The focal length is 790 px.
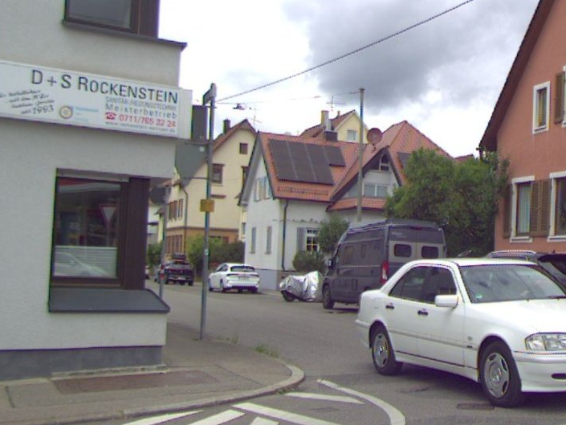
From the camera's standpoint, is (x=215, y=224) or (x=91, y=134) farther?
(x=215, y=224)

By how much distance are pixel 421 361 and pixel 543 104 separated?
14046mm

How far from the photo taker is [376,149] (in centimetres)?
4610

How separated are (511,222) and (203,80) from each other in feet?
39.1

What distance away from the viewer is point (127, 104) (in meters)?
9.89

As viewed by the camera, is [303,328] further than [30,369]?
Yes

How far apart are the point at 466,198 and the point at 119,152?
18440 mm

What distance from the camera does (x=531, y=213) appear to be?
2114 cm

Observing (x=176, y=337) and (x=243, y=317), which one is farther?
(x=243, y=317)

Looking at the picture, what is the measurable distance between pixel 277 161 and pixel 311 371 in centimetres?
3604

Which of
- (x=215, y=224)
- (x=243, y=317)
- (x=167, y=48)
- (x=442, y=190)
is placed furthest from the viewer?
(x=215, y=224)

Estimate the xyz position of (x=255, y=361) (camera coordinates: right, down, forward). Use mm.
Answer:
(-332, 1880, 10509)

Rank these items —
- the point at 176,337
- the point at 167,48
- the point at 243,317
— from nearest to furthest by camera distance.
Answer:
the point at 167,48 < the point at 176,337 < the point at 243,317

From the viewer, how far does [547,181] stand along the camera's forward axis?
20.7m

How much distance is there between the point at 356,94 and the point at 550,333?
2652 centimetres

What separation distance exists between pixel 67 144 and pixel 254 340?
6.06 metres

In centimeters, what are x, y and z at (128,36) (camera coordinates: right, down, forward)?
(-183, -204, 1002)

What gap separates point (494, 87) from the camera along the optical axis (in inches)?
879

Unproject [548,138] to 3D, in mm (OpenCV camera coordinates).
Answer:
(7180, -1941, 20643)

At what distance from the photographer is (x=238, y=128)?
73.8 meters

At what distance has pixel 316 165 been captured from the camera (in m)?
46.5

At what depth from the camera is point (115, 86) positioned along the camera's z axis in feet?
32.2

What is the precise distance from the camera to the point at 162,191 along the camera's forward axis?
18409 millimetres
